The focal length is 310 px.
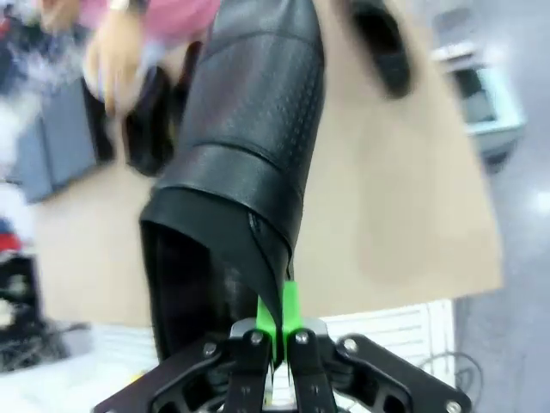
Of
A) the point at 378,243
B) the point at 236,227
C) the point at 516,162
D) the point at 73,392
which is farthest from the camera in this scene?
the point at 516,162

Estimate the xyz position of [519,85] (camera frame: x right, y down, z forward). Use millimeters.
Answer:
(1088, -571, 1003)

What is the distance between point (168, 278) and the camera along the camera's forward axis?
139 mm

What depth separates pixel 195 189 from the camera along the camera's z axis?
0.380 ft

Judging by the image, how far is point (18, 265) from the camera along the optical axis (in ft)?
4.62

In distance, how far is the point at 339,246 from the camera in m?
0.46

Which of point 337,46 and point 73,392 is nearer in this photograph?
point 337,46

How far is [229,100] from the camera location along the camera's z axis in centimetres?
13.5

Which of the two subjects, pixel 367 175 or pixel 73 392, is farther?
pixel 73 392

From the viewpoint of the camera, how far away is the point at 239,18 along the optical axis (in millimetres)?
153

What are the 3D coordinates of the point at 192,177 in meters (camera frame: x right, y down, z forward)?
(-0.032, -0.014, 0.117)

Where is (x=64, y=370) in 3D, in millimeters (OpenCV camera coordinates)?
(-1235, 917, 1369)

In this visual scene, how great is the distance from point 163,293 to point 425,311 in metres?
0.53

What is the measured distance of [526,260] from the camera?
994 mm

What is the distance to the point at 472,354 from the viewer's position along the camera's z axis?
1.08m

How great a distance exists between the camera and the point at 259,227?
11.7cm

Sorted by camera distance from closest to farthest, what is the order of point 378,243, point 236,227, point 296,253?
1. point 236,227
2. point 378,243
3. point 296,253

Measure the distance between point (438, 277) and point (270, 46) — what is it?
39.0 centimetres

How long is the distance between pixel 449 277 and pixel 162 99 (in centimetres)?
57.7

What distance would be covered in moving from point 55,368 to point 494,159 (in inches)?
97.94

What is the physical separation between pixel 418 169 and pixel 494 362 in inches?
47.49

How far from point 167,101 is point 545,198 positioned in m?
1.41

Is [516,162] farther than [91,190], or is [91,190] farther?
[516,162]
